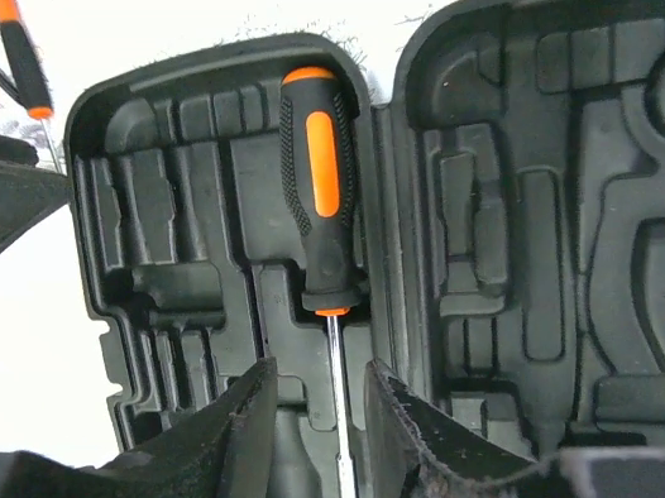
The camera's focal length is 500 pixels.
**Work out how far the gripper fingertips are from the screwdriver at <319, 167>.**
About 8.2 centimetres.

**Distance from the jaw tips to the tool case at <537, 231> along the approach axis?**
Around 6.1 centimetres forward.

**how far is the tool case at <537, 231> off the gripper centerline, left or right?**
That's 8.3 centimetres to the right.

